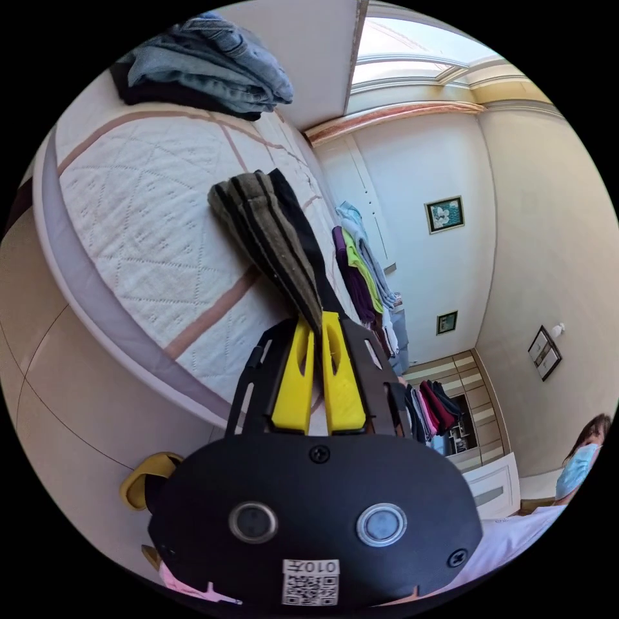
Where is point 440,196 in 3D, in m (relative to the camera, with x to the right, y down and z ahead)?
(2.052, -1.920, 2.114)

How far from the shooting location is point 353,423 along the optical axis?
0.062 metres

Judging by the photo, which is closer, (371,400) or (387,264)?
(371,400)

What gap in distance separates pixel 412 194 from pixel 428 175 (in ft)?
1.434

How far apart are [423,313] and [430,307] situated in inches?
8.33

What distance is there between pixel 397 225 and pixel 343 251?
2532mm

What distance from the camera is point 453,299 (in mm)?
3285

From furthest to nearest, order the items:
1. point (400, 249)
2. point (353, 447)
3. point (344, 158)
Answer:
point (400, 249) → point (344, 158) → point (353, 447)

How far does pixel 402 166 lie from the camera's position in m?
1.987

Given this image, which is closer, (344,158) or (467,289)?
(344,158)

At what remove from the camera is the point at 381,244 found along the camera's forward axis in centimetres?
286.0

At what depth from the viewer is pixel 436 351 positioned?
4.440 metres

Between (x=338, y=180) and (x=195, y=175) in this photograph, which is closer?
(x=195, y=175)

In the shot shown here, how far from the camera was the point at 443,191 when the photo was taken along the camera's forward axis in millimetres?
2047

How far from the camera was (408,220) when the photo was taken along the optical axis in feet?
8.255

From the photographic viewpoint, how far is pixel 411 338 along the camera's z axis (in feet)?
13.703

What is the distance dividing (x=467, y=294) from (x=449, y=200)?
2114 mm

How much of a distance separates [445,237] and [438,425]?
9.907 ft

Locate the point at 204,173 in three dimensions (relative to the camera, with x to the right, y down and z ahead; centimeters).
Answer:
(-12.9, -16.8, 15.1)

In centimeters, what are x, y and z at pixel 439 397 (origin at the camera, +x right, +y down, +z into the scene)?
(93.3, 60.9, 107.4)

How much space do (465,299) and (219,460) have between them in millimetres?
4710

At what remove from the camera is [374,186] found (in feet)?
7.451

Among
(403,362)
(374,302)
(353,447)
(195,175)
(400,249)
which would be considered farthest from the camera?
(403,362)
